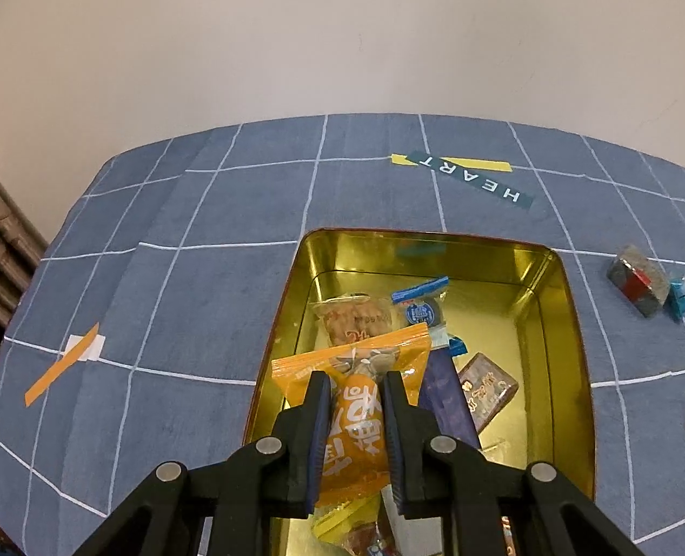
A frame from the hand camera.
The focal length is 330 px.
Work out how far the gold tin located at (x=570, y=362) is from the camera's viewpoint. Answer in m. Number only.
0.158
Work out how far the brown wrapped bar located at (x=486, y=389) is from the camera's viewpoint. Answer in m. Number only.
0.169
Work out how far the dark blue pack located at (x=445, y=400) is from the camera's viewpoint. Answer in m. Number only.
0.154
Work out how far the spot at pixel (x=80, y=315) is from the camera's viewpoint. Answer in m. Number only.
0.265
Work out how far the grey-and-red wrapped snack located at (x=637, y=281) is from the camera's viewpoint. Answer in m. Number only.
0.200
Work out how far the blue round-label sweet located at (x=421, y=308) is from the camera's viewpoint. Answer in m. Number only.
0.209
